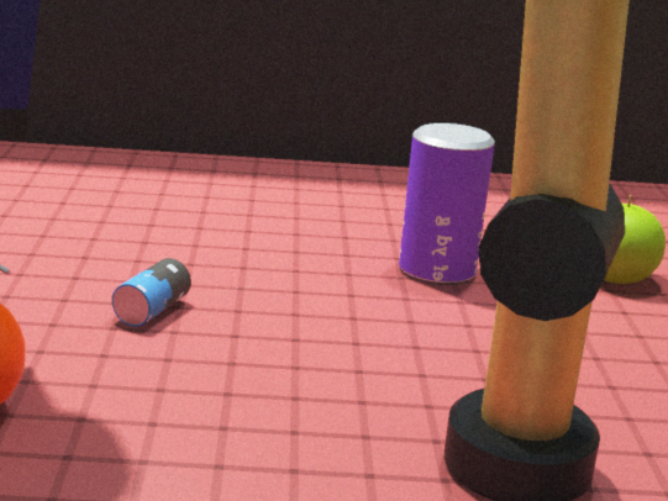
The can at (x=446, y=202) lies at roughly 91.0 cm from the camera.
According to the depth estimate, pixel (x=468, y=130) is 93.5 cm from the camera.
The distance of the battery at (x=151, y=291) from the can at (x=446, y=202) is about 25.2 cm.
